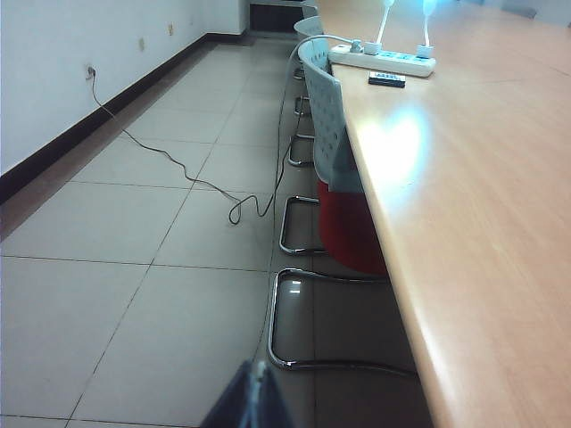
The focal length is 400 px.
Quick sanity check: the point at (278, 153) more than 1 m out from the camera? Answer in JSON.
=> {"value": true}
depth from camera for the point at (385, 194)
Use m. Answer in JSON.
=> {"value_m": 0.46}
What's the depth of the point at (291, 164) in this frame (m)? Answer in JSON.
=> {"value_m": 2.23}
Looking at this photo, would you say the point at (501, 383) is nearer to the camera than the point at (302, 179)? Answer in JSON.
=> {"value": true}
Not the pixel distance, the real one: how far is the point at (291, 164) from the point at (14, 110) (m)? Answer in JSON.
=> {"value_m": 1.33}
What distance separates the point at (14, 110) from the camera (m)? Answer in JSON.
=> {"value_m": 1.83}
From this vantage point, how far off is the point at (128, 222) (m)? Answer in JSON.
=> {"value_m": 1.72}
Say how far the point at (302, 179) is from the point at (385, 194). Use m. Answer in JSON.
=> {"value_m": 1.63}
